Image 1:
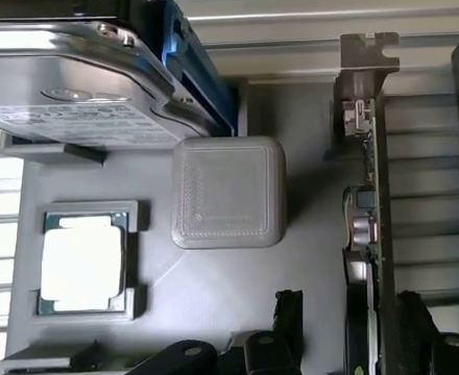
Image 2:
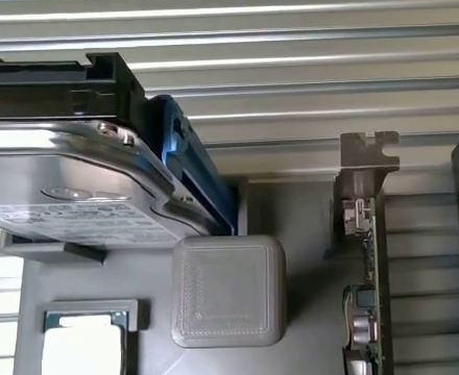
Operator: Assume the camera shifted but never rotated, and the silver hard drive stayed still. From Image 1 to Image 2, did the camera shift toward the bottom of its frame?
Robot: no
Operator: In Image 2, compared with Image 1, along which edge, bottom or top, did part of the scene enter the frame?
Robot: top
